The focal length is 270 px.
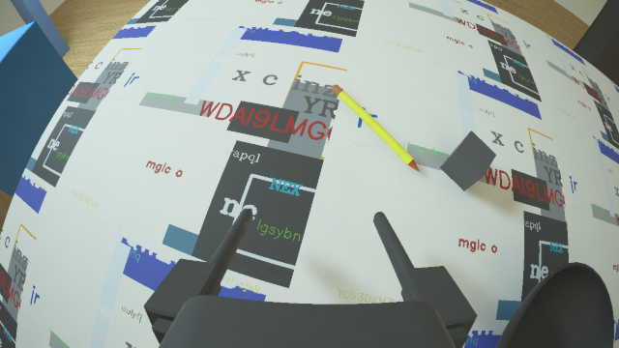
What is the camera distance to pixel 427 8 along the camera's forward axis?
0.33m

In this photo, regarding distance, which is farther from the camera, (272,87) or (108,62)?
(108,62)

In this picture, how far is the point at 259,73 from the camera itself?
25.5 centimetres

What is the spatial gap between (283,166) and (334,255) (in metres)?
0.08

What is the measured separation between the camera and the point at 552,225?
18.7 centimetres

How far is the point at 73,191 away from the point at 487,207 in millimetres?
401

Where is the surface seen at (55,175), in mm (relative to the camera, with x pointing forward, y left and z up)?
(204, 290, -2)

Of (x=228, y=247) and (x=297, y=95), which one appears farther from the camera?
(x=297, y=95)

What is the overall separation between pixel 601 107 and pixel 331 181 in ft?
1.87

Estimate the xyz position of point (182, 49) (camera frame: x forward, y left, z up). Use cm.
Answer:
(27.8, 15.7, 15.4)

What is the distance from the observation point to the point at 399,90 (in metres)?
0.25

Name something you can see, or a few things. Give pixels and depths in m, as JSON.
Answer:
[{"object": "cube", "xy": [468, 161], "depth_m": 0.181}, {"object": "pen", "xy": [375, 127], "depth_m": 0.220}]

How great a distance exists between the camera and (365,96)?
24.4cm

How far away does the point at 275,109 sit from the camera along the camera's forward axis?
235mm

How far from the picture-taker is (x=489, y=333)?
151mm

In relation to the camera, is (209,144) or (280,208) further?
(209,144)

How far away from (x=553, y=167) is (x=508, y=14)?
14.87 inches

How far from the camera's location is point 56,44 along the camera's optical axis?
1254 millimetres
